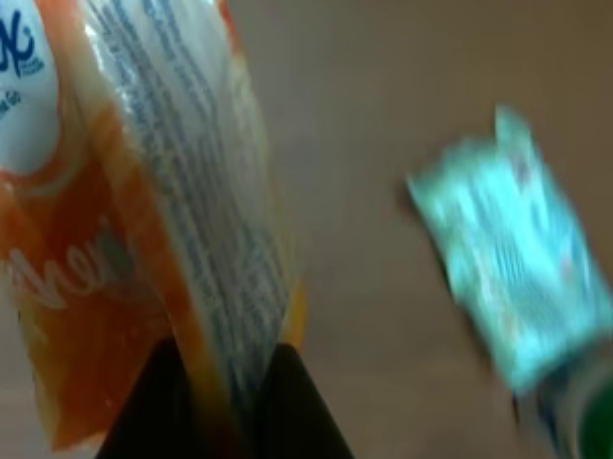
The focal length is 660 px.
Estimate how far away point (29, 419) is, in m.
0.341
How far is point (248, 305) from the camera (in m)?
0.086
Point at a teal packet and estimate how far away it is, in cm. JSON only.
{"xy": [528, 287], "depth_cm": 35.5}
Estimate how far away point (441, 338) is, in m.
0.371
